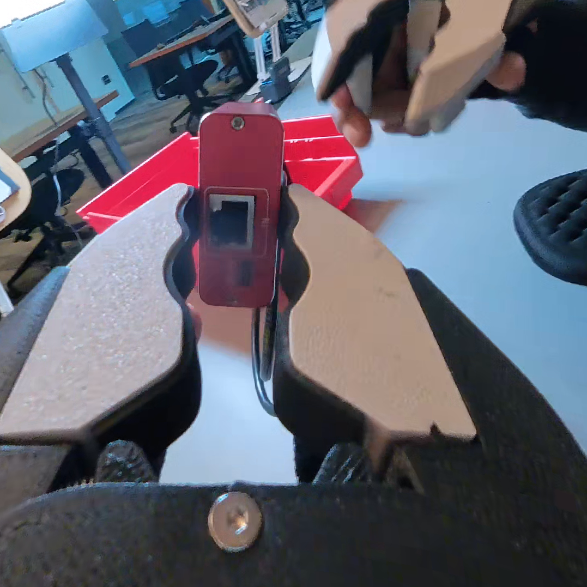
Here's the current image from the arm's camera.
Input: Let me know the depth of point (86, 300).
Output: Around 82 mm
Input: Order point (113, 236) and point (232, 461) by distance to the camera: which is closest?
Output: Point (113, 236)
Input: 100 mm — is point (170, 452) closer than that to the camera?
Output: No
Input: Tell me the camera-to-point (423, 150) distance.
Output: Around 550 mm
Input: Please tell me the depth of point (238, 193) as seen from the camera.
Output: Around 119 mm
